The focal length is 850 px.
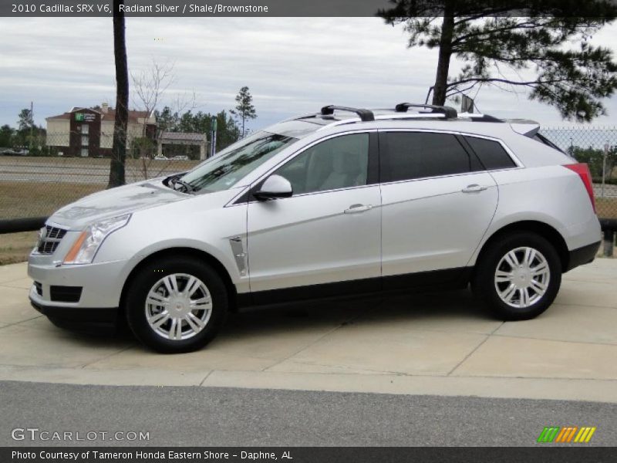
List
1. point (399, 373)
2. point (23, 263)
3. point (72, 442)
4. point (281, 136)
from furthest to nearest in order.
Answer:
point (23, 263)
point (281, 136)
point (399, 373)
point (72, 442)

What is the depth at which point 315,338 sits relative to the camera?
712 cm

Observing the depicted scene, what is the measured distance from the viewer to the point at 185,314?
6.55 meters

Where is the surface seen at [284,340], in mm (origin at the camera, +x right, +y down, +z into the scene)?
(-202, 909, 7078)

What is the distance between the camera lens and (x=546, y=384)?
5734mm

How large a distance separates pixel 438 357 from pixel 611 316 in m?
2.22

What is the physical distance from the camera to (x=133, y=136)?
1532 centimetres

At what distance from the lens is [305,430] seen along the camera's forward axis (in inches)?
189

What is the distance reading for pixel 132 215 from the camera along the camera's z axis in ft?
21.4

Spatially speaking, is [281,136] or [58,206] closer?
[281,136]

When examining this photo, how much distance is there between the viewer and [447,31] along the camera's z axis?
667 inches

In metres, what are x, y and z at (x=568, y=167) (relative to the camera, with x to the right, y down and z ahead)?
(2.34, -0.57, 7.64)

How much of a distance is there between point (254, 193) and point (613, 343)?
124 inches

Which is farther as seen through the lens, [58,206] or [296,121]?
[58,206]

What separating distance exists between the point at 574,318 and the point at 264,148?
126 inches

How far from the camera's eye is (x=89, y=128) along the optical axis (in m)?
38.1

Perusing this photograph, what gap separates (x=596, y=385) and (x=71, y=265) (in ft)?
12.7

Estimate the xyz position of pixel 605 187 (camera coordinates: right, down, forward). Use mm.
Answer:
(5983, -892, 17094)

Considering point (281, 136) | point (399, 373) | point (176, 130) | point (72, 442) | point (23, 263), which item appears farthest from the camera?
point (176, 130)

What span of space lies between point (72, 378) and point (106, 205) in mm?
1595

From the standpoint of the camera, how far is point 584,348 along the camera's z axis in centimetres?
672

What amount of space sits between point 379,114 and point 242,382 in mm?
2924

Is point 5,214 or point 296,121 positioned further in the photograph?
point 5,214
